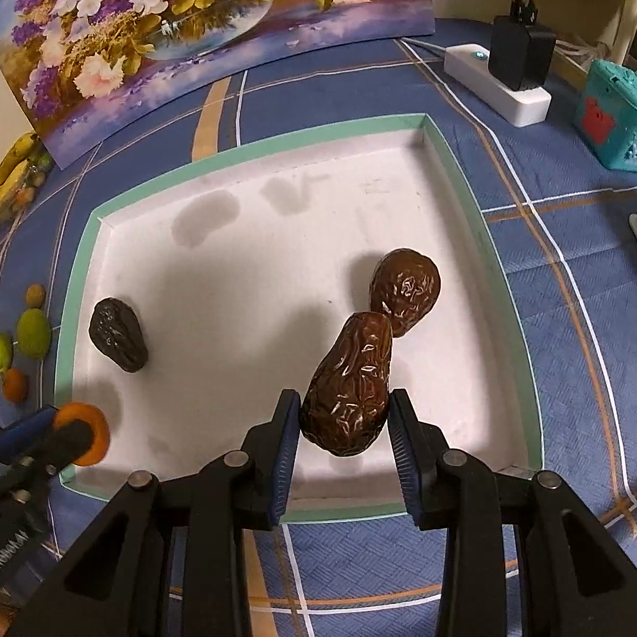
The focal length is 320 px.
Q1. Would the left-right distance between the orange seen at [73, 410] and the dark date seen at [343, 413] start shrinking if the orange seen at [73, 410] rolled toward the right of the picture?
A1. yes

Q2. If the arms must not cross, with one working from the image's left and the other from its right, which object goes to the right arm, the orange seen at [73, 410] or the dark date?
A2. the dark date

